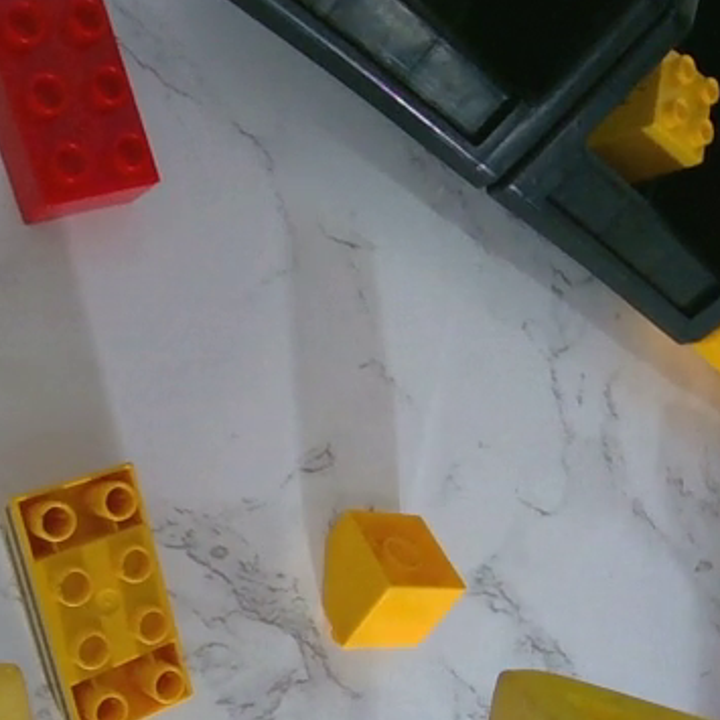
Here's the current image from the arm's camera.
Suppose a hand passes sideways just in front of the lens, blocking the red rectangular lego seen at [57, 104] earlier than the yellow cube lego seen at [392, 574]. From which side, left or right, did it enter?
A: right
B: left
B: left

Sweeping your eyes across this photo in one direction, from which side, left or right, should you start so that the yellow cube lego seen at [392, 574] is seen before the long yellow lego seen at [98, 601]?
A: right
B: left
A: right

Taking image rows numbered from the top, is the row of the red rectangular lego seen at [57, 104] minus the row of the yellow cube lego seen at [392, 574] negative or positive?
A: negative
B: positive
A: negative

